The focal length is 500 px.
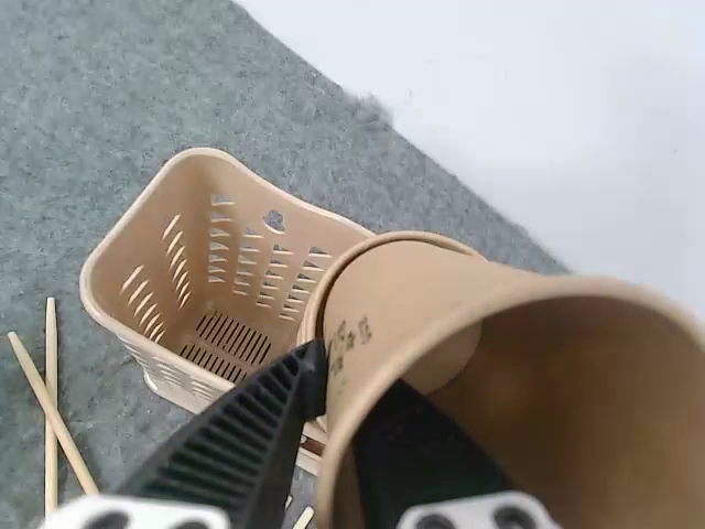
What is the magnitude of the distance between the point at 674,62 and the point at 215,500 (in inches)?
14.13

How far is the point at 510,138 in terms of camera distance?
416 millimetres

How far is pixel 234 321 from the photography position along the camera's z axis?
33.8 centimetres

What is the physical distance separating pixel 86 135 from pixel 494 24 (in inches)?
12.07

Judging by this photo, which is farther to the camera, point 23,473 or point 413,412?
point 23,473

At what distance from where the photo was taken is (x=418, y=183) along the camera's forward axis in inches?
18.07

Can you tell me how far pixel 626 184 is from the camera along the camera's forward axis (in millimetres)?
397

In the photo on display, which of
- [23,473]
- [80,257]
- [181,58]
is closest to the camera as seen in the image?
[23,473]

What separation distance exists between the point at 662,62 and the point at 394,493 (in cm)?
34.1

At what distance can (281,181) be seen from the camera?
16.46 inches

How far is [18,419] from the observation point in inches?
11.06

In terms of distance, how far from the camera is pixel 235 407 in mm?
99

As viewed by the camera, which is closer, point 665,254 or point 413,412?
point 413,412

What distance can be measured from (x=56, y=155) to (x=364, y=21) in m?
0.255

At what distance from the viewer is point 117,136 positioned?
0.378 metres

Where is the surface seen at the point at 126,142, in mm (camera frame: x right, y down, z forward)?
(-180, -93, 378)

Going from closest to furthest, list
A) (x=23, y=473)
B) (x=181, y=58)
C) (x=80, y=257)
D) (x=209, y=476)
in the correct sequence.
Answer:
(x=209, y=476) < (x=23, y=473) < (x=80, y=257) < (x=181, y=58)

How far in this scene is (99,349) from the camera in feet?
1.012

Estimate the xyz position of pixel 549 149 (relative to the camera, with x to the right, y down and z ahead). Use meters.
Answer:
(0.152, -0.094, 0.407)

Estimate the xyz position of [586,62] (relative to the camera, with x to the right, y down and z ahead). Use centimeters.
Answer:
(15.2, -13.8, 33.9)

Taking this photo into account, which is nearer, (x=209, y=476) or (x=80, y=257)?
(x=209, y=476)

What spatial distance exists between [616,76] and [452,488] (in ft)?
1.120

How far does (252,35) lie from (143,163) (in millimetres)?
164
